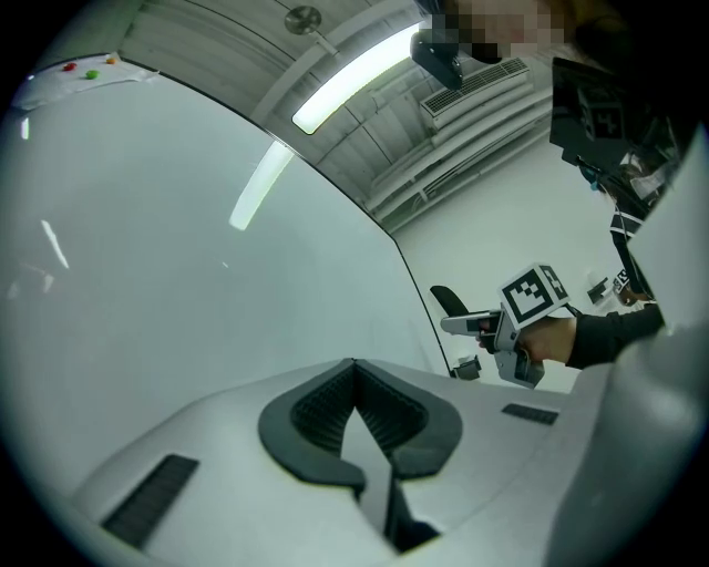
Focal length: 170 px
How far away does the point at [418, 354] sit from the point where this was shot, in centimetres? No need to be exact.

Approx. 33 centimetres.

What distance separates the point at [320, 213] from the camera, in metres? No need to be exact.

Approx. 0.30 metres.

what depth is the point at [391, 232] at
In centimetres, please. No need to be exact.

Approx. 175 centimetres.

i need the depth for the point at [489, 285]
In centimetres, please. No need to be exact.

Approx. 113 centimetres.

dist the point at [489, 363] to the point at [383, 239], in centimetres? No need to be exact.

Approx. 116 centimetres.

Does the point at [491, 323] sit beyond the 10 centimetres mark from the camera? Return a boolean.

True

